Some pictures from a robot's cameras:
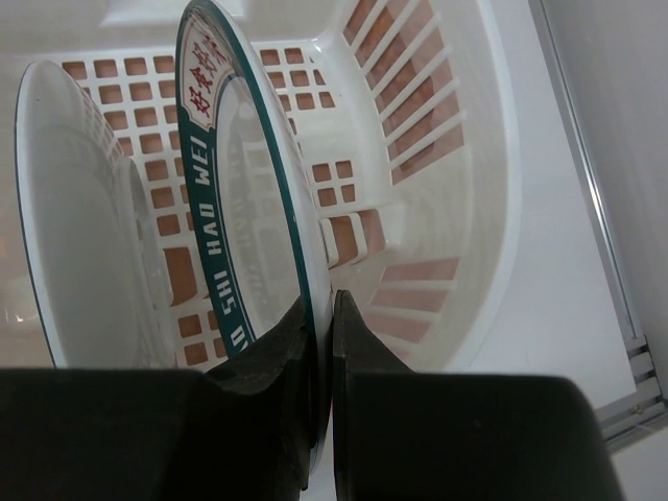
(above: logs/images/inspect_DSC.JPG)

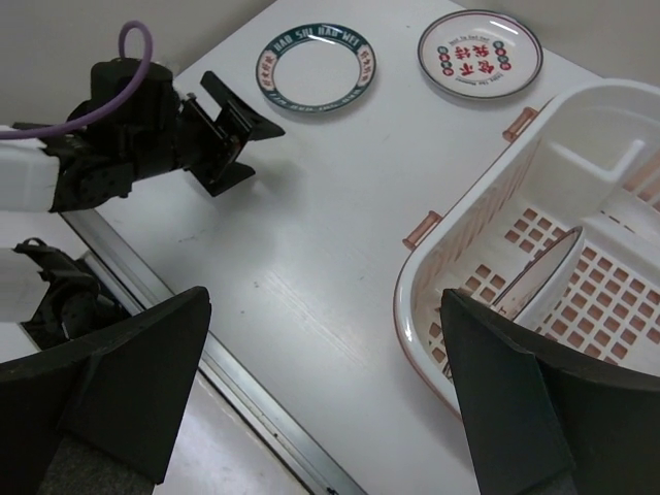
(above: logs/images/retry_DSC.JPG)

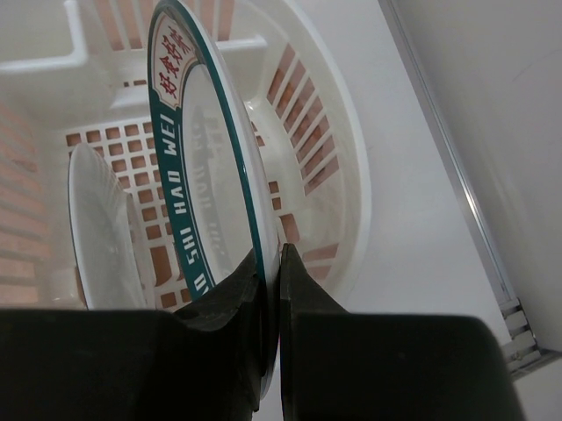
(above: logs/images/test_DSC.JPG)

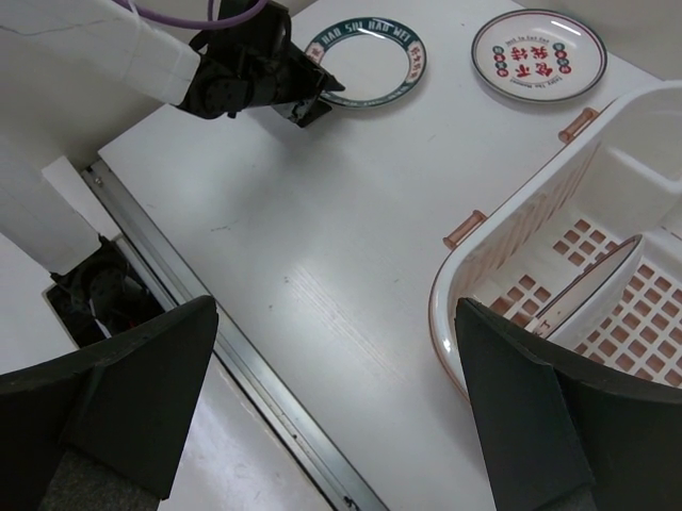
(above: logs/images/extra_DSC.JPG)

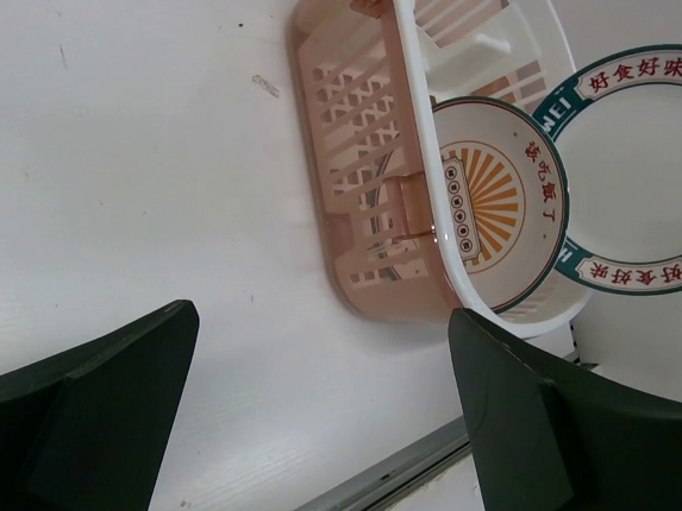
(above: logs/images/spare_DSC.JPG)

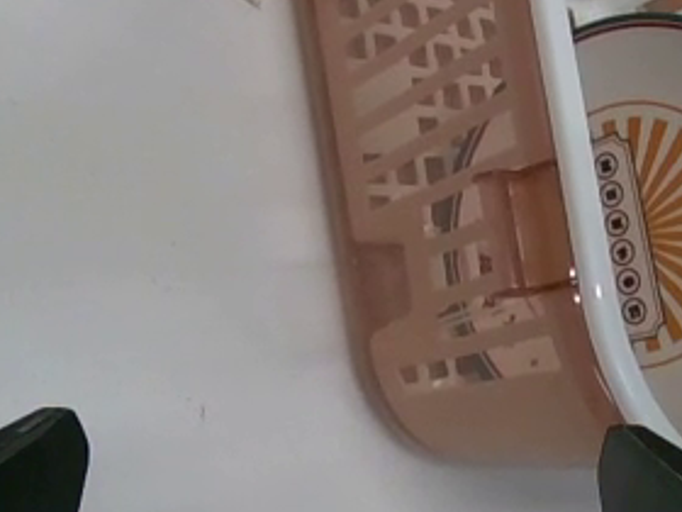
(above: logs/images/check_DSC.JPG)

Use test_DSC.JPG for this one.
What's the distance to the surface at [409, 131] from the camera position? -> 523 mm from the camera.
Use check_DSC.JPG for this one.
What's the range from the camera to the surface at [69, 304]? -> About 377 mm from the camera.
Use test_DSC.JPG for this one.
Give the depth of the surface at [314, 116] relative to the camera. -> 365 mm, roughly.
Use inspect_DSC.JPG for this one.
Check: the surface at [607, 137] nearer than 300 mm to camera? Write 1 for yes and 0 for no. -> 0
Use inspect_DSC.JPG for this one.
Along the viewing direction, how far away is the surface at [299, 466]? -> Roughly 77 mm from the viewpoint.
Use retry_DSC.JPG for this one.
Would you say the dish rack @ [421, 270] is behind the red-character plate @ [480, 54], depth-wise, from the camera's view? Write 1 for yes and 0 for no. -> 0
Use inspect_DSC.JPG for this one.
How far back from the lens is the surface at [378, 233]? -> The surface at [378, 233] sits about 321 mm away.
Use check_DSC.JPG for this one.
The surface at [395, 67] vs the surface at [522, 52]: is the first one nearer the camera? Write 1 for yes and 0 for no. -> 0
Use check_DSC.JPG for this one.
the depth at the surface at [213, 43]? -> Somewhere near 451 mm.
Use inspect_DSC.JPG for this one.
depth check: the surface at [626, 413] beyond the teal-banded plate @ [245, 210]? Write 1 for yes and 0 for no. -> 1
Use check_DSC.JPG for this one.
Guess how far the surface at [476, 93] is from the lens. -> About 373 mm.
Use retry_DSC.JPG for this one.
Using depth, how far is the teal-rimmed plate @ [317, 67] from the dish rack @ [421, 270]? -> Around 455 mm.
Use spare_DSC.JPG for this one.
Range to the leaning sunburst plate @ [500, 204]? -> The camera is 409 mm from the leaning sunburst plate @ [500, 204].
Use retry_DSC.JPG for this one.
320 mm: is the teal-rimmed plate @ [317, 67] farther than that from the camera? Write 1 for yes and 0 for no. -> 1
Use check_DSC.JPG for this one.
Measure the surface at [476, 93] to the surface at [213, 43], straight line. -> Estimated: 140 mm.
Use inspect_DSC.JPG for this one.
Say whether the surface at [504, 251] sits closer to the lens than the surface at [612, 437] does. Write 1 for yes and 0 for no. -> 1
